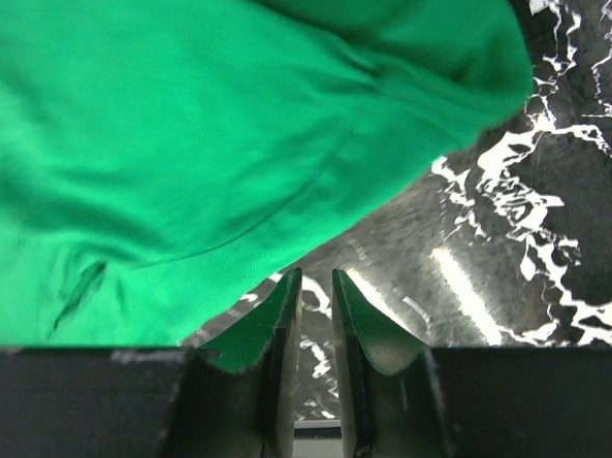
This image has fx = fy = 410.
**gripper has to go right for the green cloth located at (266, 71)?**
nope

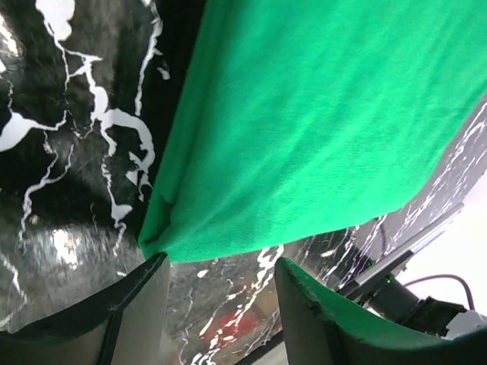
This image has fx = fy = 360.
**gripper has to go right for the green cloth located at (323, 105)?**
yep

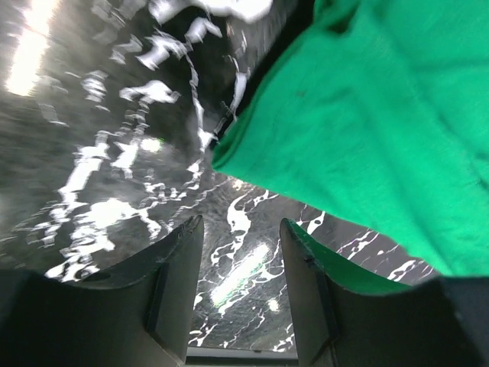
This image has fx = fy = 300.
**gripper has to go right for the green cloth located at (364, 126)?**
yep

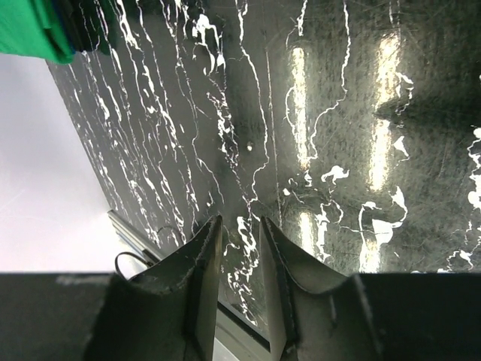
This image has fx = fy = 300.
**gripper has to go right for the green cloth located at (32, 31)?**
nope

